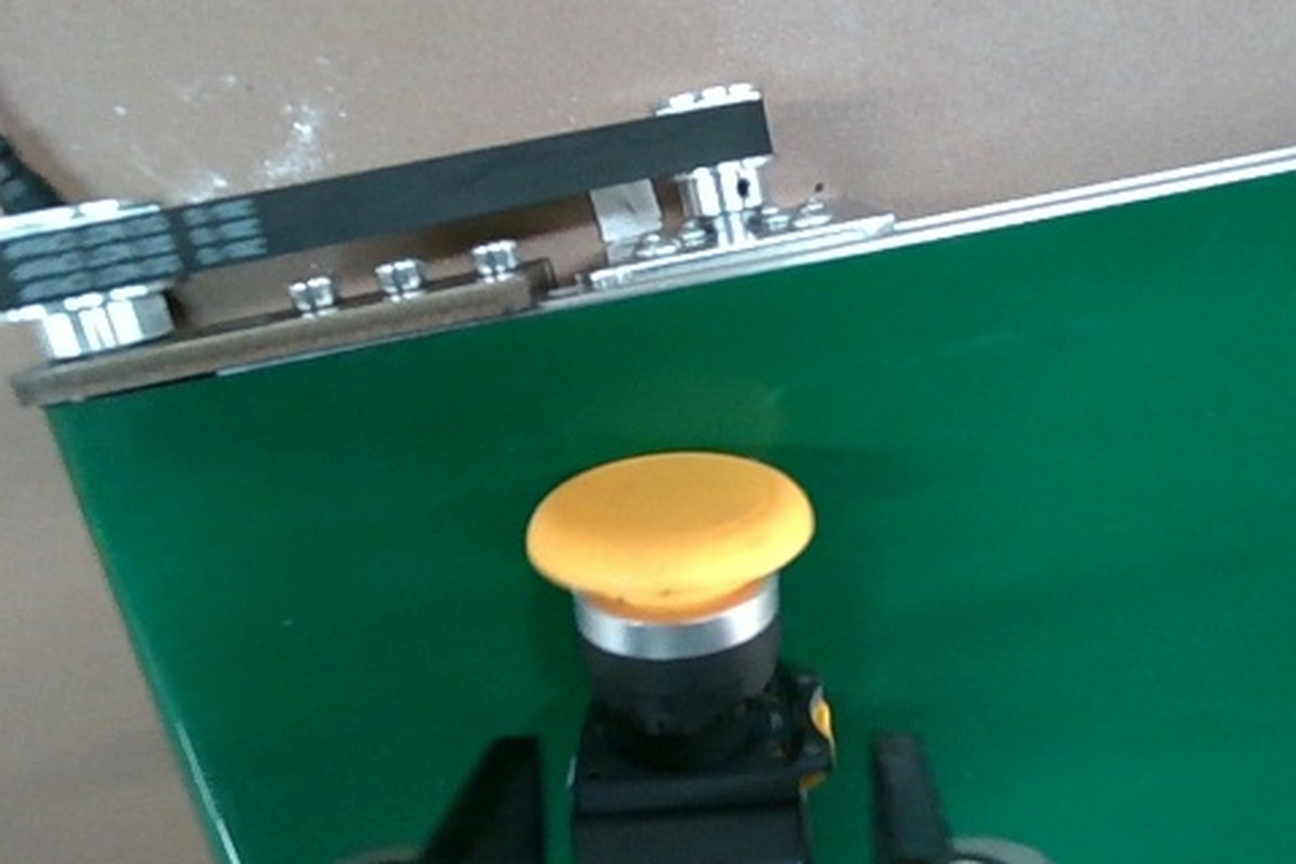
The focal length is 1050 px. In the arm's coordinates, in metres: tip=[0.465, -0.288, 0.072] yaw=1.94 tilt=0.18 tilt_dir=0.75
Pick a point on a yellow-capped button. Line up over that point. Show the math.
Yellow-capped button: pixel (679, 749)
Spot straight below the gripper: (707, 790)
Offset right in the image ≈ -0.004 m
Offset up in the image ≈ 0.018 m
Image right, in the arm's axes = (cos(yaw), sin(yaw)) = (cos(1.94), sin(1.94)) = (-0.361, 0.933)
Image up, in the arm's axes = (-sin(yaw), cos(yaw)) = (-0.933, -0.361)
Move = offset right × image right + offset up × image up = -0.004 × (-0.361, 0.933) + 0.018 × (-0.933, -0.361) = (-0.015, -0.010) m
Goal = tip + move = (0.465, -0.288) + (-0.015, -0.010) = (0.450, -0.298) m
Distance to move = √((-0.015)² + (-0.010)²) = 0.018 m
Lined up to begin with (within 0.02 m)? 0.018 < 0.02, so yes
